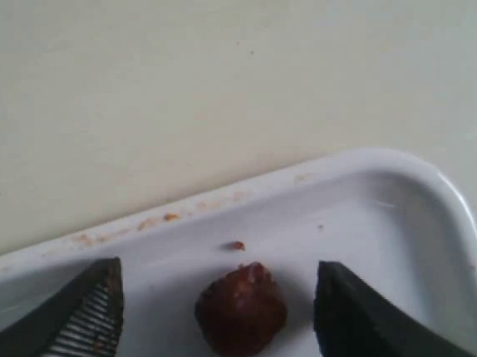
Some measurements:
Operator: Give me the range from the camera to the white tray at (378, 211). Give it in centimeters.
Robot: 12.9cm
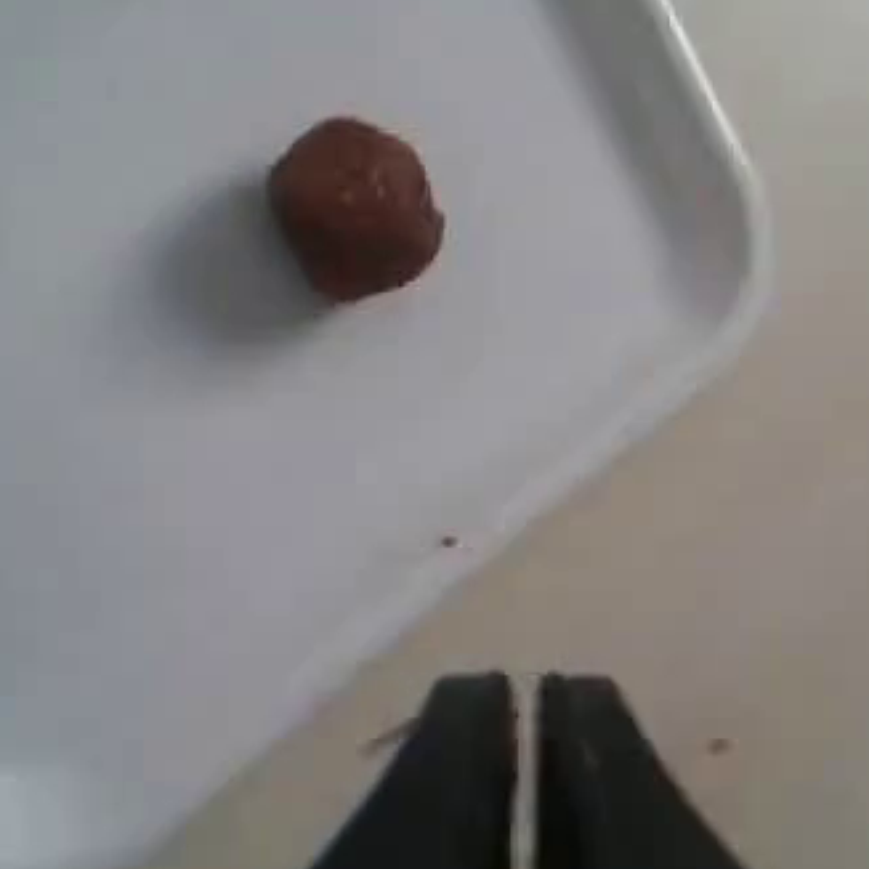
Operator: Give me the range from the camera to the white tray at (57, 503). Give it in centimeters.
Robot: 21.3cm
